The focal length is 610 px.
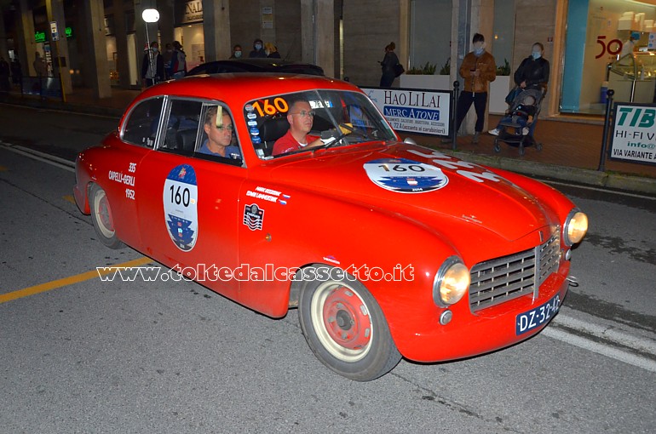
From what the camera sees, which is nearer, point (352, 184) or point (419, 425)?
point (419, 425)

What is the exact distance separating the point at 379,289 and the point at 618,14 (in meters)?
16.9

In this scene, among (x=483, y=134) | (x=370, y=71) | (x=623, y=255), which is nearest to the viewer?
(x=623, y=255)

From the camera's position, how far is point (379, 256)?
3.35 meters

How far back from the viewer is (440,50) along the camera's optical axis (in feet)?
67.4

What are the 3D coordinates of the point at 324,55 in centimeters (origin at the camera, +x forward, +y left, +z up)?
(1822, 11, 480)

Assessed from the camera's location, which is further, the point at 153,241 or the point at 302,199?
the point at 153,241

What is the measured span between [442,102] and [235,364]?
896cm

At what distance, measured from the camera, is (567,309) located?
4.85 metres

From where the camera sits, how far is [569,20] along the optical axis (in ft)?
54.6

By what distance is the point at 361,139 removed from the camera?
4.89 m

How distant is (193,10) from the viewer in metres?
28.5

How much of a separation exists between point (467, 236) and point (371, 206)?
62cm

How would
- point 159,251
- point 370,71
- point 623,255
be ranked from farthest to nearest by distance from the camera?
point 370,71
point 623,255
point 159,251

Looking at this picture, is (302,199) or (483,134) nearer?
(302,199)

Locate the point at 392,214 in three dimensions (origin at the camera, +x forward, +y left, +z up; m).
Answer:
(3.64, -0.38, 0.01)

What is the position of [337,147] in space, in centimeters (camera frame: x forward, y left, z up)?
(469, -7, 53)

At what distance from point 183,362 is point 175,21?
93.9 ft

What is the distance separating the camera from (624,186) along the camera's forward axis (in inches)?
362

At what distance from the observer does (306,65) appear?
541 inches

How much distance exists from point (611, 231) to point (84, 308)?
550 cm

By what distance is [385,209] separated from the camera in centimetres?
376

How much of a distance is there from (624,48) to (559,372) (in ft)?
51.9
